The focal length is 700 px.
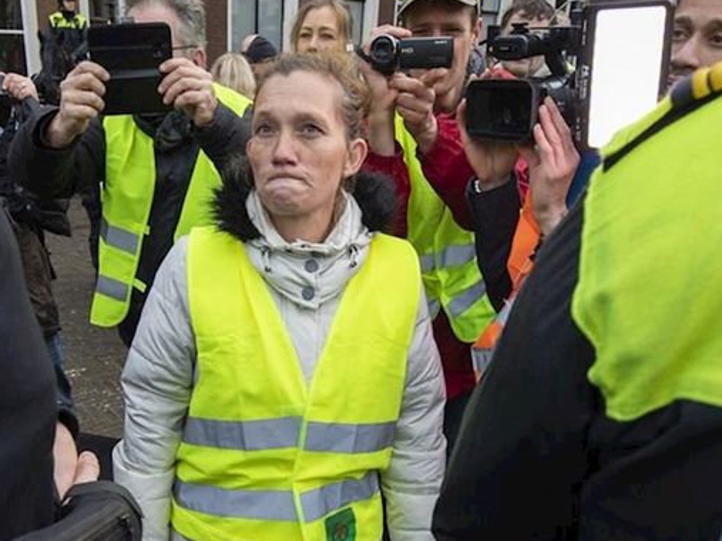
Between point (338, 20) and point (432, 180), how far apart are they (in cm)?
141

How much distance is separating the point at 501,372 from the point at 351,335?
0.74m

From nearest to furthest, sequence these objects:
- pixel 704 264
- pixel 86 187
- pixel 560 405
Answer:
pixel 704 264, pixel 560 405, pixel 86 187

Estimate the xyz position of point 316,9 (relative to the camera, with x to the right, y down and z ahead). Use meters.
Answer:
(-0.23, -1.25, 3.38)

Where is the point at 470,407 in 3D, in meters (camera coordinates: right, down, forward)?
(0.15, 0.20, 1.03)

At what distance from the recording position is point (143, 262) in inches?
99.5

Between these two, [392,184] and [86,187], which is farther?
[86,187]

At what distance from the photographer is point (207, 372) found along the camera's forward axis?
160 cm

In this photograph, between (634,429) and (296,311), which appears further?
(296,311)

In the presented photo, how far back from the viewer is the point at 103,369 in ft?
13.6

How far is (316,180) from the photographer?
1.72 m

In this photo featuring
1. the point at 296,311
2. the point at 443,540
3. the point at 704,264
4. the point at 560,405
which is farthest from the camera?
the point at 296,311

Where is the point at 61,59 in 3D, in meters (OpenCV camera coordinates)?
(-3.78, -2.66, 8.45)

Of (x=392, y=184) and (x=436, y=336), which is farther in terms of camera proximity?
(x=436, y=336)

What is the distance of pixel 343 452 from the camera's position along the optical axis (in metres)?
1.63

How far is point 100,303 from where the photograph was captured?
8.30ft

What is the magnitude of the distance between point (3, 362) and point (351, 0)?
15965 millimetres

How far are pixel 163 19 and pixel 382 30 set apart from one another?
1.07 meters

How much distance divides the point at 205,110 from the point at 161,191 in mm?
394

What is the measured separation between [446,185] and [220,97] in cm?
95

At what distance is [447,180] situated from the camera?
2.27 m

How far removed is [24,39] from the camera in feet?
37.3

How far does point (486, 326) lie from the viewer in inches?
89.0
